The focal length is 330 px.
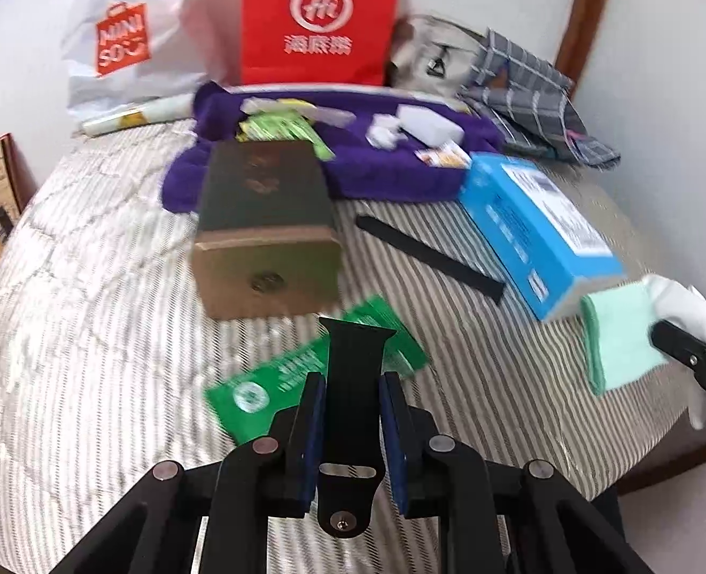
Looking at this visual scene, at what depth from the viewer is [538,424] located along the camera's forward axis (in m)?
0.177

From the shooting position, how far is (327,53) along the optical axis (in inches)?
15.92

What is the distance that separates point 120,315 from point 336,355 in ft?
0.534

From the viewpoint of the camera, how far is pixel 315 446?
0.083 meters

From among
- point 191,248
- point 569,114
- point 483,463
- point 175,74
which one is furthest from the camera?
point 569,114

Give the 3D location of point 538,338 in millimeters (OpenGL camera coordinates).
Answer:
(143, -39, -222)

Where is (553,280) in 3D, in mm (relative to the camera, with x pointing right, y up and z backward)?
(144, 6, -204)

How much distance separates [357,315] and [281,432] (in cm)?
12.5

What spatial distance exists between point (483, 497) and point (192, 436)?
0.491ft

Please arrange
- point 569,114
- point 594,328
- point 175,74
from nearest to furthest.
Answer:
point 594,328
point 175,74
point 569,114

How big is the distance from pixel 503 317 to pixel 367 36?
447 millimetres

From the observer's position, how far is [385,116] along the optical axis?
0.387 metres

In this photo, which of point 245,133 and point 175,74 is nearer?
point 245,133

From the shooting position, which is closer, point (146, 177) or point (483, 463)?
point (483, 463)

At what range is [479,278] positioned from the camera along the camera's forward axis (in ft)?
0.817

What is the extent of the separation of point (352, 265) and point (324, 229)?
0.078m

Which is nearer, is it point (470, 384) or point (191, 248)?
point (191, 248)

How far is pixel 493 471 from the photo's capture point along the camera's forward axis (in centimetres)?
6.7

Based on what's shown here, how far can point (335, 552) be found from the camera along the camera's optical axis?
0.121m

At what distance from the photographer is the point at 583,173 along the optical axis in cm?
50.0

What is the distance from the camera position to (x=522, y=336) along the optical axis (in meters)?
0.221

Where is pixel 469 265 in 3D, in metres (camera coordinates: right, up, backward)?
(0.096, 0.018, -0.260)

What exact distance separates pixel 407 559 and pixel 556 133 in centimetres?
49.4
